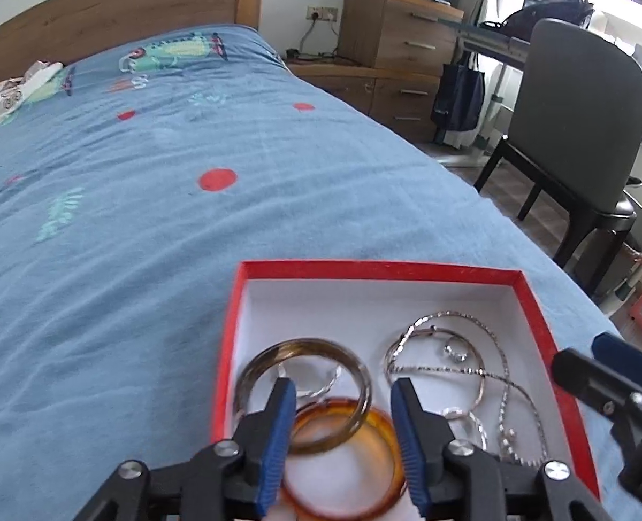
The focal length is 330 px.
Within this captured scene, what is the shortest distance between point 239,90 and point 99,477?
70.5 centimetres

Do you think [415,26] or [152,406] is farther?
[415,26]

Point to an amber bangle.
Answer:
(384, 433)

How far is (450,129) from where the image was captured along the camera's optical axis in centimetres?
140.6

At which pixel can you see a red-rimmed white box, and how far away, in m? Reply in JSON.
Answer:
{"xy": [380, 269], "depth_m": 0.210}

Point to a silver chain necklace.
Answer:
(503, 368)

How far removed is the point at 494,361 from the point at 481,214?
20.1 cm

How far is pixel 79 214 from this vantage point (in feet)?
0.958

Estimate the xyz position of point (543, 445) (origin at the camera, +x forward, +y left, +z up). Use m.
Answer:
(0.150, -0.143, -0.116)

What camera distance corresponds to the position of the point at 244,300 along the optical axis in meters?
0.202

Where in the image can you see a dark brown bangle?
(305,349)

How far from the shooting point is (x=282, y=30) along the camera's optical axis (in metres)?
1.369

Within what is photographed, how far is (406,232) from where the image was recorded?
0.287m

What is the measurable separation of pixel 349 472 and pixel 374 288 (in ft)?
0.390

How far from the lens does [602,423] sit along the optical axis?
156 mm

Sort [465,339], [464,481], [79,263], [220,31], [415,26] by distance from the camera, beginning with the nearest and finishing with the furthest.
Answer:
1. [464,481]
2. [465,339]
3. [79,263]
4. [220,31]
5. [415,26]

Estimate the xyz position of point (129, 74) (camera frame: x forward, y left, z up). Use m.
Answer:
(0.817, 0.630, 0.631)

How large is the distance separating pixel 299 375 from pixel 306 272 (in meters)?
0.064

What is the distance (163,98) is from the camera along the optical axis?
59.9 cm

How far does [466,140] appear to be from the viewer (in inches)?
62.78

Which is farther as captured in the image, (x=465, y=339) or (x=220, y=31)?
(x=220, y=31)
